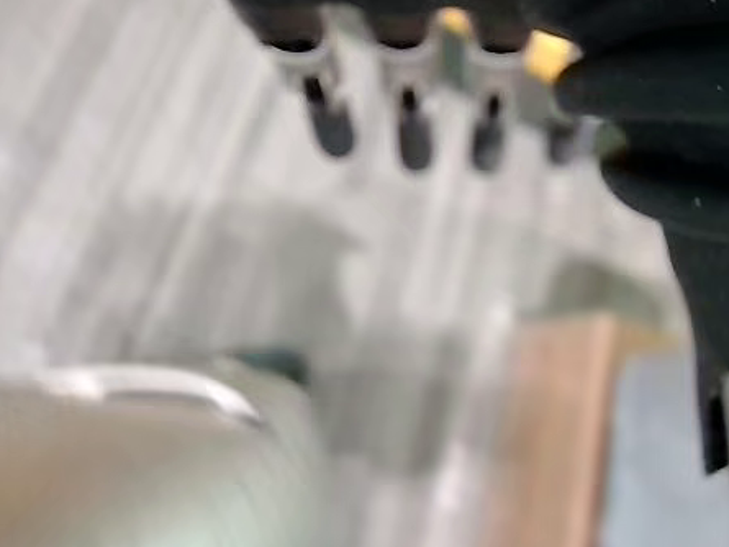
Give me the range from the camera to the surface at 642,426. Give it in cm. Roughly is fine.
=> about 39cm
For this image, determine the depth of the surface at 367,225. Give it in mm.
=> about 598mm
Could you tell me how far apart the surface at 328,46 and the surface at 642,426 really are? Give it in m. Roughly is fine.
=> about 0.40m
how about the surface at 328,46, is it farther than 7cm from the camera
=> yep
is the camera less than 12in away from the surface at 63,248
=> nope
